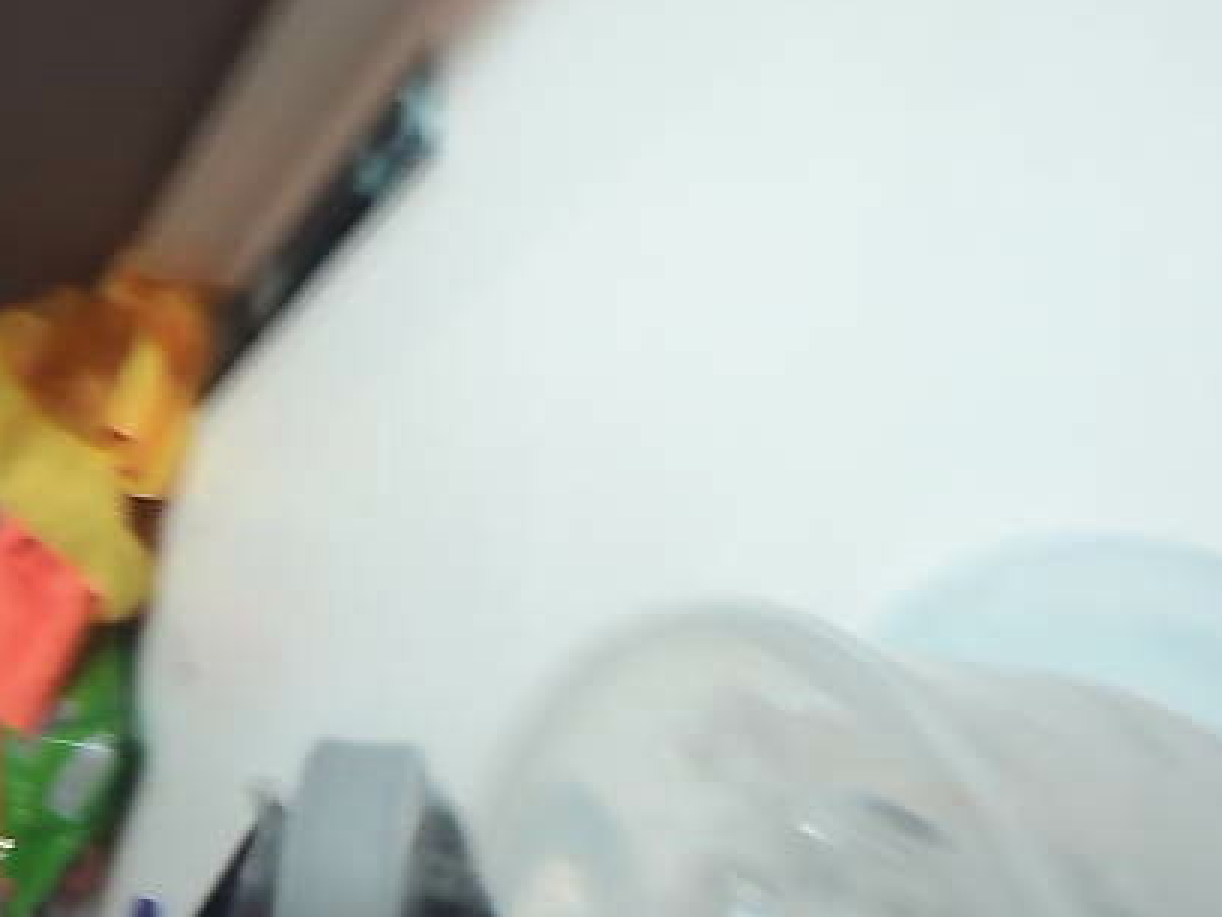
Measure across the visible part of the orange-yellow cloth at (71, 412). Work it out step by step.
True size ≈ 17.8 cm
Edges: (37, 539), (108, 275)
Apparent size = √((108 − 37)² + (539 − 275)²) = 273 px
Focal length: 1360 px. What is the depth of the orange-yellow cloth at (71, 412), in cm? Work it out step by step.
Distance from the camera = focal length × true size / apparent size = 1360 × 17.8 / 273 = 88.7 cm
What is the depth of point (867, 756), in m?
0.167
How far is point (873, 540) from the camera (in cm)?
27.7
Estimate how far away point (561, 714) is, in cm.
23.2
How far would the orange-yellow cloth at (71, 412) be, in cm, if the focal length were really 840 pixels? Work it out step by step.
Distance from the camera = focal length × true size / apparent size = 840 × 17.8 / 273 = 54.8 cm
